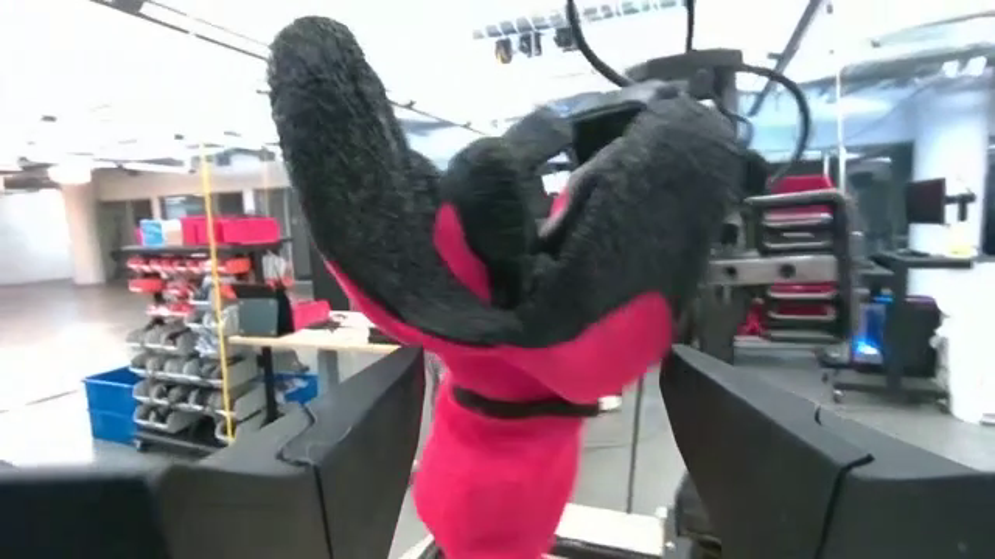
sideways and up-down fingertip shift to the glove at 498,280: 1 centimeter to the left, 1 centimeter up
TCP to the glove at 498,280 along tool axis: 3 centimeters
